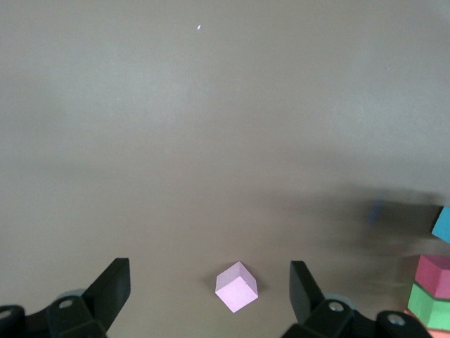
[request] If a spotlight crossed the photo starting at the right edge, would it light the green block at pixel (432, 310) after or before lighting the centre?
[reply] before
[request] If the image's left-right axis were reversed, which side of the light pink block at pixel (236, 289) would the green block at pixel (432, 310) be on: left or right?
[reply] left
